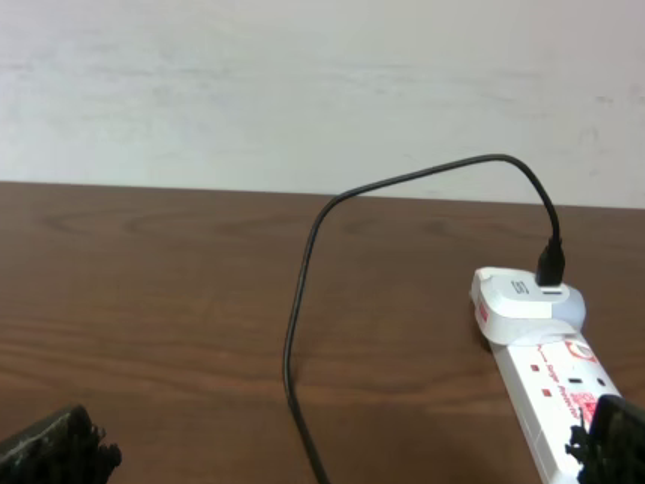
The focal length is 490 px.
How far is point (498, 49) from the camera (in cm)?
53.7
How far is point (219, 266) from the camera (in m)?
0.465
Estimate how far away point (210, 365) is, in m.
0.349
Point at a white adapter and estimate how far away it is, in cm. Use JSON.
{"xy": [528, 314], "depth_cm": 32.8}
